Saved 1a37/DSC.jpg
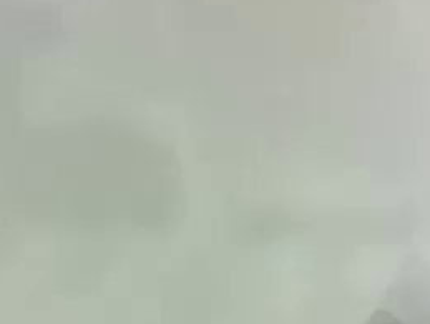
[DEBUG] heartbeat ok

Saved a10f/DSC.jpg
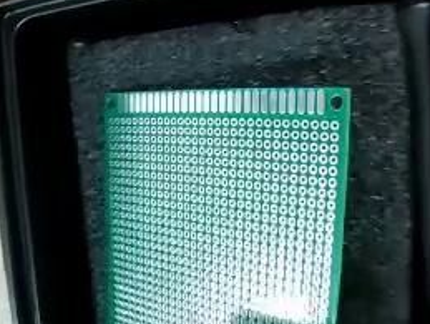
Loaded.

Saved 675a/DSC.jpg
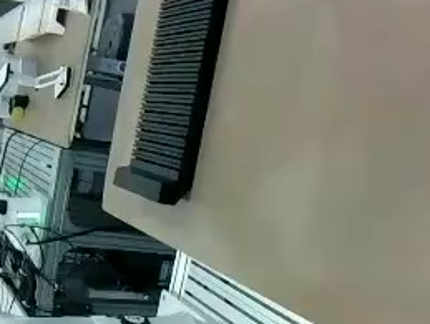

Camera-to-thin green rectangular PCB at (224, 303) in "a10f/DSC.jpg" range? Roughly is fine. From the lens, the thin green rectangular PCB at (224, 303) in "a10f/DSC.jpg" is about 16 cm away.
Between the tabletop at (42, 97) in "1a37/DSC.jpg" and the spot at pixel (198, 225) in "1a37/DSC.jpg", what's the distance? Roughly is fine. The distance from the tabletop at (42, 97) in "1a37/DSC.jpg" to the spot at pixel (198, 225) in "1a37/DSC.jpg" is 9 cm.
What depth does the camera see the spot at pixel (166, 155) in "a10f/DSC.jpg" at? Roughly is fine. The camera sees the spot at pixel (166, 155) in "a10f/DSC.jpg" at a depth of 17 cm.
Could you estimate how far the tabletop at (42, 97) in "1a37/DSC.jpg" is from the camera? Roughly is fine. Seen from the camera, the tabletop at (42, 97) in "1a37/DSC.jpg" lies at a depth of 26 cm.
